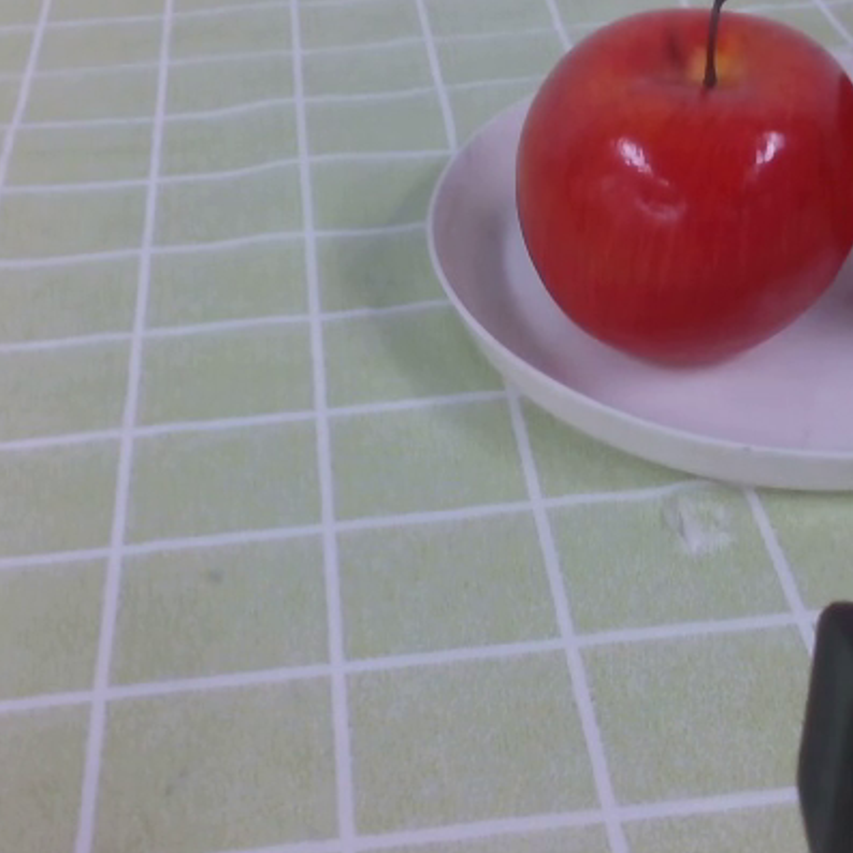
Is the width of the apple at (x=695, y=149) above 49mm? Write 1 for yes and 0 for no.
1
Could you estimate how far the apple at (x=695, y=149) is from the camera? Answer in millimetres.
~276mm
